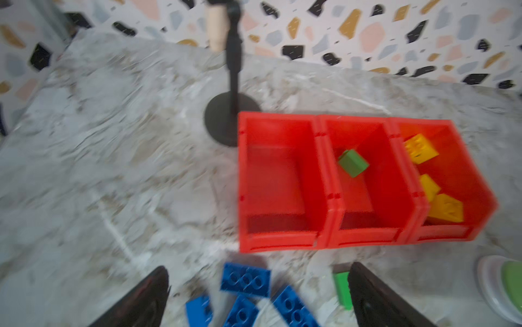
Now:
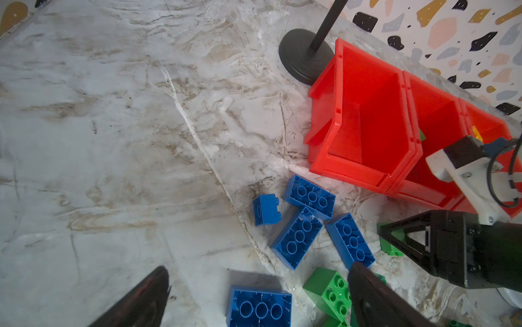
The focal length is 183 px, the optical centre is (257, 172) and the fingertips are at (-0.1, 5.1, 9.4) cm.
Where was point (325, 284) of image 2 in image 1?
out of view
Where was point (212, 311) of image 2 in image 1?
out of view
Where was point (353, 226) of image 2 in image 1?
[295, 298]
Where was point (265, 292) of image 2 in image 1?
out of view
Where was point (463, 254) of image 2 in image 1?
out of view
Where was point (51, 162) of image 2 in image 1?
out of view
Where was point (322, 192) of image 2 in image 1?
[255, 271]
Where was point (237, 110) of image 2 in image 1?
[167, 205]
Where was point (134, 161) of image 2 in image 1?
[69, 298]
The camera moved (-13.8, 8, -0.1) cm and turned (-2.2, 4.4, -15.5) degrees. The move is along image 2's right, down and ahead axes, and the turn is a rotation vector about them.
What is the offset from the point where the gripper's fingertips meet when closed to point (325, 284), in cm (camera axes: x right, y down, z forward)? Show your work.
Match in image 1: out of view, so can't triangulate
Estimated depth ≈ 19.8 cm
Right of the camera ≈ 7.4 cm
Down from the camera ≈ 11.3 cm
From the fingertips = (right, down, depth) - fingertips = (7.4, 11.3, 19.8) - (-0.1, 5.1, 9.4) = (7.5, 6.2, 10.4) cm
Between the fingers? no
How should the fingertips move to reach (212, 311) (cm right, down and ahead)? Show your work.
Match in image 1: out of view, so can't triangulate
Estimated depth ≈ 19.1 cm
Right of the camera ≈ -4.7 cm
Down from the camera ≈ 13.6 cm
From the fingertips = (right, down, depth) - fingertips = (-4.7, 13.6, 19.1) - (-0.1, 5.1, 9.4) = (-4.6, 8.5, 9.7) cm
Between the fingers? no
